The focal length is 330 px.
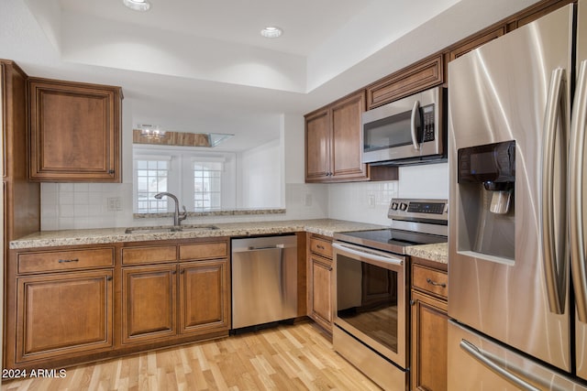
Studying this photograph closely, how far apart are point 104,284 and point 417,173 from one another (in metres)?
2.44

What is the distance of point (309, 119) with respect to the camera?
11.7 ft

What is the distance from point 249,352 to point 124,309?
97 cm

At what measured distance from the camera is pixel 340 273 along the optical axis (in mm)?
2406

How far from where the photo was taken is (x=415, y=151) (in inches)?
82.4

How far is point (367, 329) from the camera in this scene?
2.14 m

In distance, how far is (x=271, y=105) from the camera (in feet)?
10.7

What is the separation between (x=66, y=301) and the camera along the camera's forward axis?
7.53 ft

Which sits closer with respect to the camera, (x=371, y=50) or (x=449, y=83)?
(x=449, y=83)

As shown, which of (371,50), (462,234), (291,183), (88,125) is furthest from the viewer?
(291,183)

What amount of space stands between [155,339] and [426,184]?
7.67ft

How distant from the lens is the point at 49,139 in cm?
250

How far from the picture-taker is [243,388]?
206 centimetres

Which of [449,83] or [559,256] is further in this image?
[449,83]

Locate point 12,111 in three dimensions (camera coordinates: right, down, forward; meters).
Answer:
(-1.86, -0.56, 2.21)

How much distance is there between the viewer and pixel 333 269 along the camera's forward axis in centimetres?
249

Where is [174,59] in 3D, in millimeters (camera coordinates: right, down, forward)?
(-853, -981, 2404)

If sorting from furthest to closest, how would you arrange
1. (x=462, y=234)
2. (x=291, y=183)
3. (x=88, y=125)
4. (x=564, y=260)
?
(x=291, y=183)
(x=88, y=125)
(x=462, y=234)
(x=564, y=260)

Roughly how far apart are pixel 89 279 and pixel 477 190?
2467 millimetres

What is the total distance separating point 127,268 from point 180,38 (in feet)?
5.62

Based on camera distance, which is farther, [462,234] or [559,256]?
[462,234]

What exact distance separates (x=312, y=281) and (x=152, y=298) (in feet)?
4.22

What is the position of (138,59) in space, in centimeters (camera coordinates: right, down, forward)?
(-106, -94, 230)
